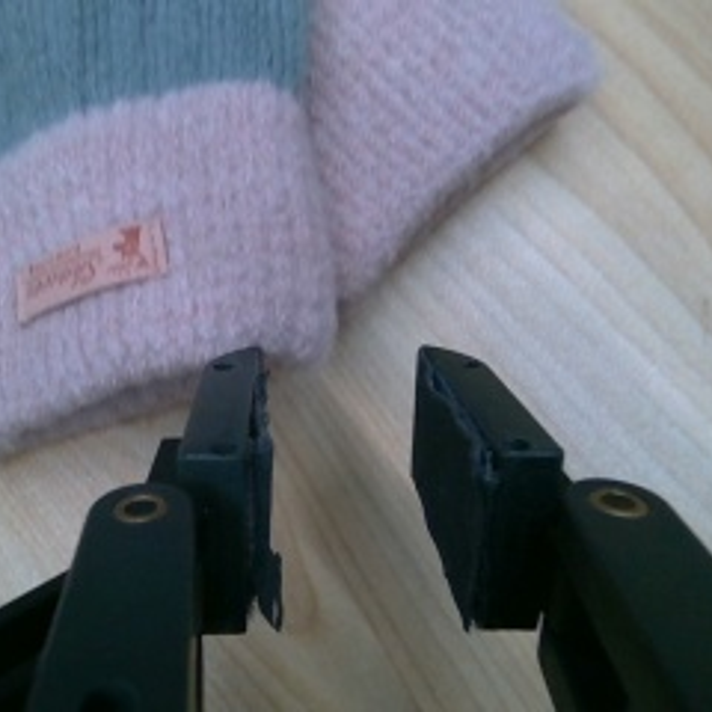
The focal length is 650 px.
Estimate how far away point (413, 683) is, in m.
0.117
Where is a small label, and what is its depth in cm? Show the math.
Location: (117, 259)
Endpoints: (18, 293), (163, 241)
Size in pixels = sqrt((163 - 18)**2 + (293 - 241)**2) = 154 px
Physical size ~ 2.9 cm
Distance from the camera = focal length * physical size / size in pixels = 650 * 2.9 / 154 = 12.2 cm
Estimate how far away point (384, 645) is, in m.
0.118
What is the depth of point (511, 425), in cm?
7.6
